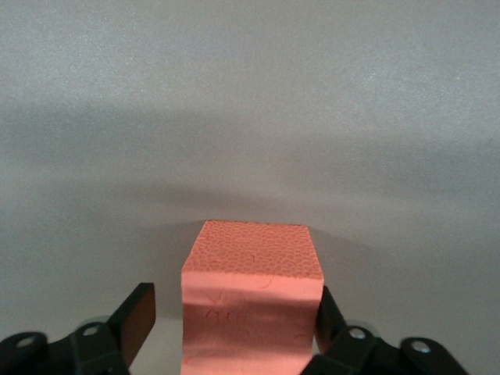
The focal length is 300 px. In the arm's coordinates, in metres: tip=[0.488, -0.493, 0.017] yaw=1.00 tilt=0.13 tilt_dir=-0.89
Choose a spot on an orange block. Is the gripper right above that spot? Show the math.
Orange block: at (252, 277)
Going straight down, the gripper lands at: (233, 305)
Gap right in the image ≈ 0.013 m
Gap up in the image ≈ 0.036 m
Image right, in the arm's axes = (cos(yaw), sin(yaw)) = (cos(1.00), sin(1.00)) = (0.540, 0.841)
Image up, in the arm's axes = (-sin(yaw), cos(yaw)) = (-0.841, 0.540)
Move = gap right × image right + gap up × image up = 0.013 × (0.540, 0.841) + 0.036 × (-0.841, 0.540) = (-0.023, 0.030) m
Target = tip + move = (0.488, -0.493) + (-0.023, 0.030) = (0.465, -0.463) m
Length of the move = √((-0.023)² + 0.030²) = 0.038 m
Lined up (within 0.02 m)? 0.038 ≥ 0.02, so no
